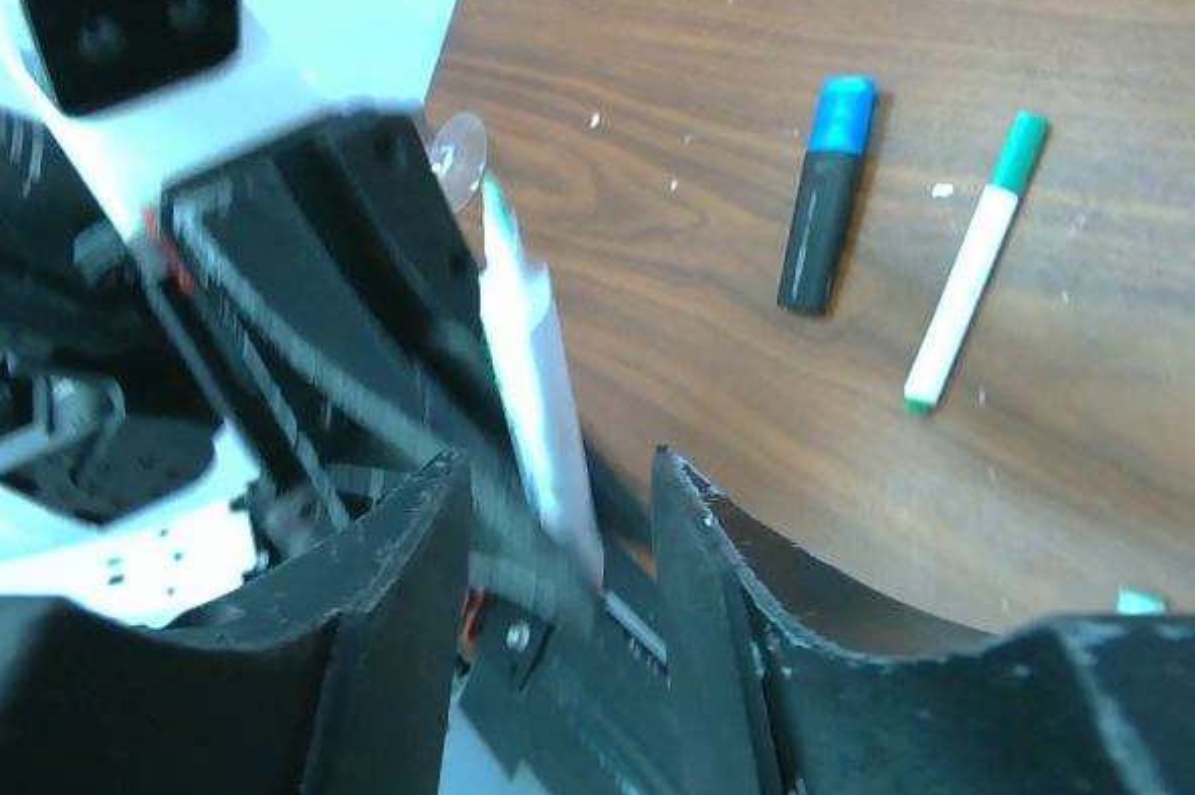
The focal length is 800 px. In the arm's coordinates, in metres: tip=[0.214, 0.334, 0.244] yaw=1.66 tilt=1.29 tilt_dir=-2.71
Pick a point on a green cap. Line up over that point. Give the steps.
Green cap: pixel (1026, 138)
Where the gripper would land: (1015, 521)
Offset right in the picture ≈ 0.029 m
Offset up in the picture ≈ 0.142 m
Picture right, in the arm's axes = (cos(yaw), sin(yaw)) = (cos(1.66), sin(1.66)) = (-0.089, 0.996)
Picture up, in the arm's axes = (-sin(yaw), cos(yaw)) = (-0.996, -0.089)
Move = offset right × picture right + offset up × picture up = 0.029 × (-0.089, 0.996) + 0.142 × (-0.996, -0.089) = (-0.144, 0.016) m
Target = tip + move = (0.214, 0.334) + (-0.144, 0.016) = (0.070, 0.350) m
Distance to move = √((-0.144)² + 0.016²) = 0.145 m
Lined up already (within 0.02 m)? 0.145 ≥ 0.02, so no
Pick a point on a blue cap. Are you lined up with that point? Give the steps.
Blue cap: pixel (842, 122)
Where the gripper would land: (1015, 521)
Offset right in the picture ≈ -0.039 m
Offset up in the picture ≈ 0.175 m
Picture right, in the arm's axes = (cos(yaw), sin(yaw)) = (cos(1.66), sin(1.66)) = (-0.089, 0.996)
Picture up, in the arm's axes = (-sin(yaw), cos(yaw)) = (-0.996, -0.089)
Move = offset right × picture right + offset up × picture up = -0.039 × (-0.089, 0.996) + 0.175 × (-0.996, -0.089) = (-0.171, -0.054) m
Target = tip + move = (0.214, 0.334) + (-0.171, -0.054) = (0.043, 0.280) m
Distance to move = √((-0.171)² + (-0.054)²) = 0.179 m
Lined up (within 0.02 m)? 0.179 ≥ 0.02, so no
